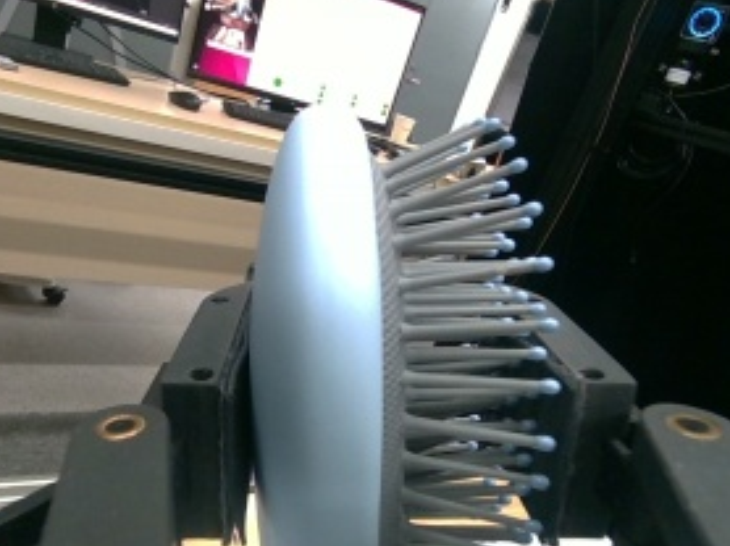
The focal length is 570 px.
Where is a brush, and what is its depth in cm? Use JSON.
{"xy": [379, 397], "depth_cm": 7.1}
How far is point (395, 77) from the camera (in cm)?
167.5
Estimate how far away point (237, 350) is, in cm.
8.8
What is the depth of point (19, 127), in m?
1.079
